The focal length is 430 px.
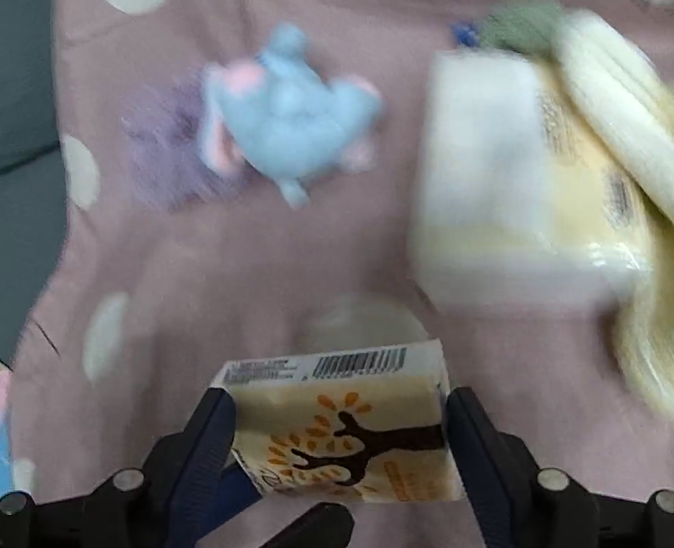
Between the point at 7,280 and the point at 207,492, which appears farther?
the point at 7,280

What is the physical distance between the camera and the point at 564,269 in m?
0.126

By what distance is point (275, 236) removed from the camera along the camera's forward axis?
248 mm

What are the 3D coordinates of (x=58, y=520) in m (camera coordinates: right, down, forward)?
(-0.056, 0.048, 0.060)

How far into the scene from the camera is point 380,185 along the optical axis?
0.234m

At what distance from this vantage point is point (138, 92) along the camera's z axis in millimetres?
290

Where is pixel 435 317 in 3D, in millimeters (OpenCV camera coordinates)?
(45, 19, 188)

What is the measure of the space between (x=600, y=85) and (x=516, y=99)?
0.039 meters

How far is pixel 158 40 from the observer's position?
0.885 feet

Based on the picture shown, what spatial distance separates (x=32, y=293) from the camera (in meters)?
0.330

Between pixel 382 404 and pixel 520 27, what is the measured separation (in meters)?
0.194

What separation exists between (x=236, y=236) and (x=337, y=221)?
2.67 inches

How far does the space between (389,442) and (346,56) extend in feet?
0.876

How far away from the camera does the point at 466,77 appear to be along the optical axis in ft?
0.582

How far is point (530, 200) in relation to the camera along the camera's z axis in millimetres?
136

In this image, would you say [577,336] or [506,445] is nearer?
[506,445]
